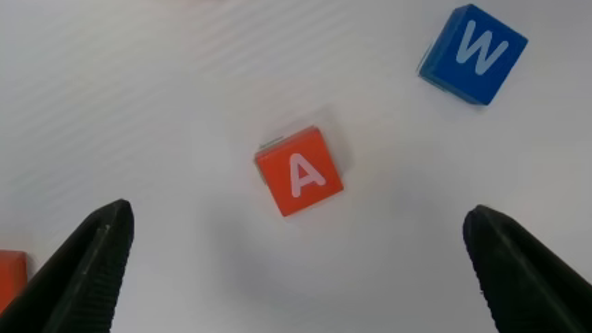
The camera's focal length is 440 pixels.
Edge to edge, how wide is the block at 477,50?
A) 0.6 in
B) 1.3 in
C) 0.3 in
B

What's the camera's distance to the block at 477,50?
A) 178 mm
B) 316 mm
A

